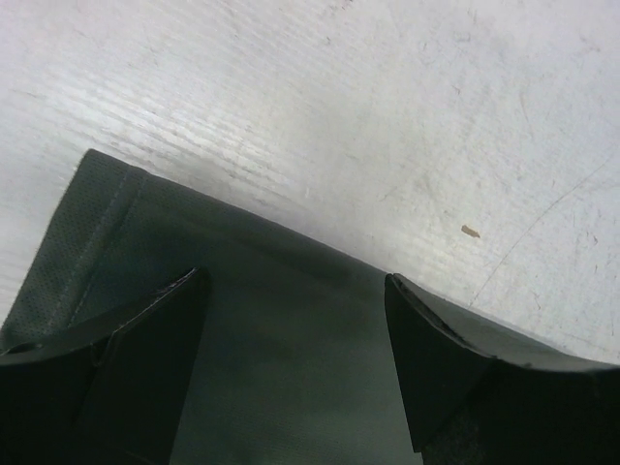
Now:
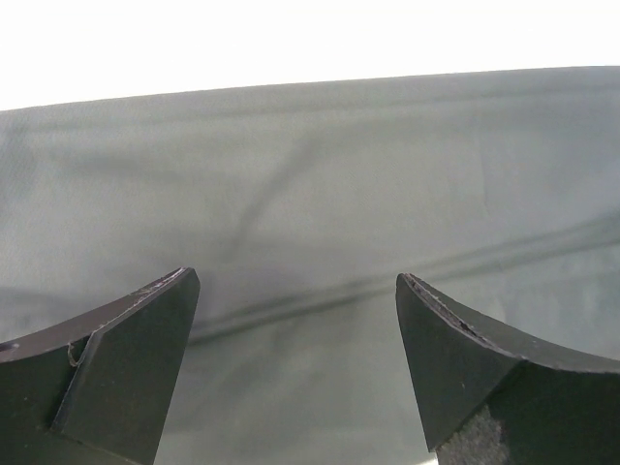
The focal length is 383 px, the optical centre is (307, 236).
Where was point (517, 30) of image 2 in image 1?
out of view
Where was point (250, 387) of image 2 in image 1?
out of view
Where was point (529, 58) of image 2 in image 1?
out of view
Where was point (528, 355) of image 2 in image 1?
on the gripper
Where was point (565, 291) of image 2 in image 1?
out of view
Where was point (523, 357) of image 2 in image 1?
on the gripper
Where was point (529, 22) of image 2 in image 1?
out of view
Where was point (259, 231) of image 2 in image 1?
hidden
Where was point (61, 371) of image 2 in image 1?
on the gripper
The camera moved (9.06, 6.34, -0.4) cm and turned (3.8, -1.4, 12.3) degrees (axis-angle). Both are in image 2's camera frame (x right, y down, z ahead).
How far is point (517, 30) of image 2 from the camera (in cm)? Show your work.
Same point in image 1: out of view, so can't triangulate
Estimated depth ≈ 23.7 cm
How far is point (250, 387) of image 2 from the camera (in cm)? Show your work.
Same point in image 1: out of view, so can't triangulate
Estimated depth ≈ 18.5 cm
